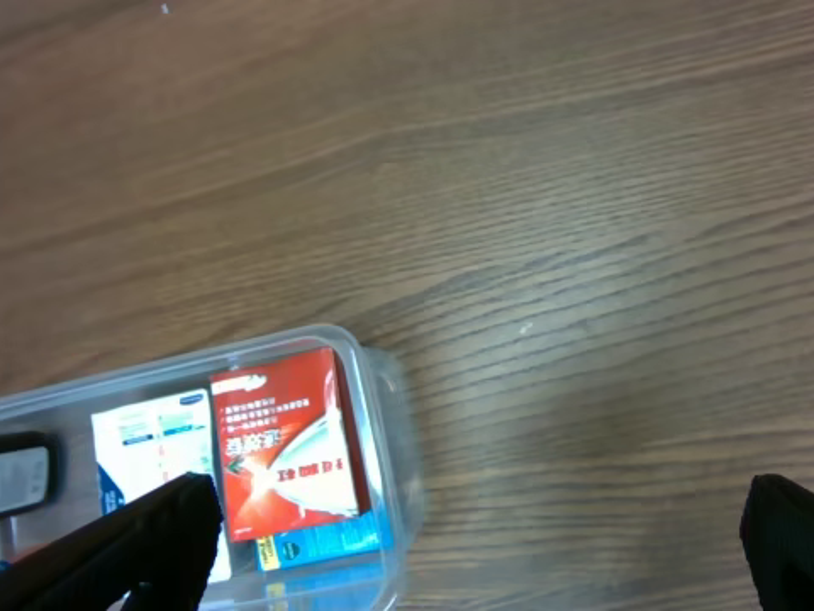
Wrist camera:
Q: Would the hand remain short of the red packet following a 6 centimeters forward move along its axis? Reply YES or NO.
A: YES
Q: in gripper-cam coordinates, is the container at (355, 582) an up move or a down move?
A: down
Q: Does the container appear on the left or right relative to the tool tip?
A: left
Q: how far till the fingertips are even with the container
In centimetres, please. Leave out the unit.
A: 13.4
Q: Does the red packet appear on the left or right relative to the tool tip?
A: left
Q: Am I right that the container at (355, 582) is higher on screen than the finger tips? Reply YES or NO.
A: NO
